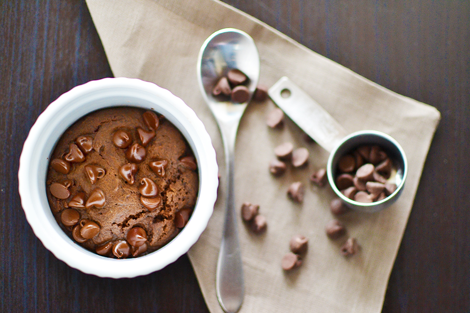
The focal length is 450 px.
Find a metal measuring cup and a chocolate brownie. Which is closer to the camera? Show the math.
Metal measuring cup: at (338, 139), depth ≈ 25.6 cm
Chocolate brownie: at (122, 181), depth ≈ 20.3 cm
Compare the depths: 20.3 < 25.6
Closer to the camera: chocolate brownie
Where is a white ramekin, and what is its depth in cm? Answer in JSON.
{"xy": [69, 116], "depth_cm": 19.9}
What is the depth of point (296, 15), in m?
0.262
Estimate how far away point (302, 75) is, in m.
0.260
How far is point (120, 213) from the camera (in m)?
0.201
